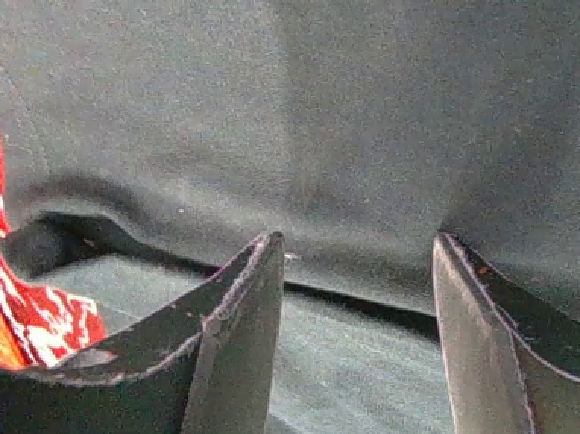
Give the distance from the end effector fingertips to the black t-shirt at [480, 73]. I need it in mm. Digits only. 57
